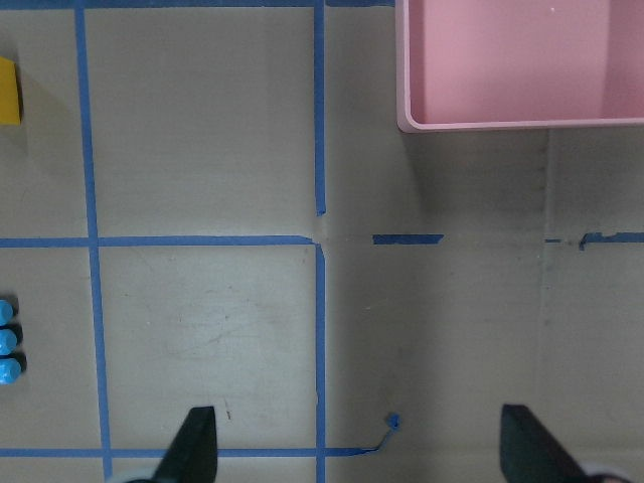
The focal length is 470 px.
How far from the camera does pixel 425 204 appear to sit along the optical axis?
487 millimetres

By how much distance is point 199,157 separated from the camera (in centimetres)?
48.2

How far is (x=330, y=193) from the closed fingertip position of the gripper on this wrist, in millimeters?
344

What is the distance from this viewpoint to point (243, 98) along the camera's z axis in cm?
47.5

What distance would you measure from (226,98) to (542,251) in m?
0.365

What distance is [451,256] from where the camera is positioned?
1.620 ft

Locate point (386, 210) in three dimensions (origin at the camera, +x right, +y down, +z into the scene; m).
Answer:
(0.065, -0.034, 0.488)

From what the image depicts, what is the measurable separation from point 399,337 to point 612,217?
10.05 inches

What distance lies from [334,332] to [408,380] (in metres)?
0.097

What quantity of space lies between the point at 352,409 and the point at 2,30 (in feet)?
1.757

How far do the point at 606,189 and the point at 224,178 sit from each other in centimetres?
39.6

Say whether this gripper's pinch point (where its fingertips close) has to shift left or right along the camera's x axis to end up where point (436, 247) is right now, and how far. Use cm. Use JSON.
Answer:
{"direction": "right", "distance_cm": 10.5}

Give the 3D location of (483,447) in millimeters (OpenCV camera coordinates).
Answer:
(177, 227, 519)

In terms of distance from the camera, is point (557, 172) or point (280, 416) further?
point (280, 416)

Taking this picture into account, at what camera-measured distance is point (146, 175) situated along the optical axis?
19.06 inches

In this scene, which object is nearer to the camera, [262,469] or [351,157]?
[351,157]

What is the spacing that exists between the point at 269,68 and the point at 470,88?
0.203 metres

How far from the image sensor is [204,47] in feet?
1.538

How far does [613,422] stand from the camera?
51.5 centimetres

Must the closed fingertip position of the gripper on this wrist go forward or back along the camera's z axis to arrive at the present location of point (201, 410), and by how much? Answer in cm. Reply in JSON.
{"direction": "back", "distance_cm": 2.0}

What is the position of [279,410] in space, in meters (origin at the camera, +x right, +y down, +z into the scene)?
(-0.050, 0.184, 0.515)

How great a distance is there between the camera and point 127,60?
47.0 centimetres

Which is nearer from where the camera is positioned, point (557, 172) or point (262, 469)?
point (557, 172)

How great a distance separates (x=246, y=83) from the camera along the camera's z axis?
47.3 cm

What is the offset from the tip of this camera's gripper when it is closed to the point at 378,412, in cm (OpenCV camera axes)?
(4.7, 12.9, 35.4)
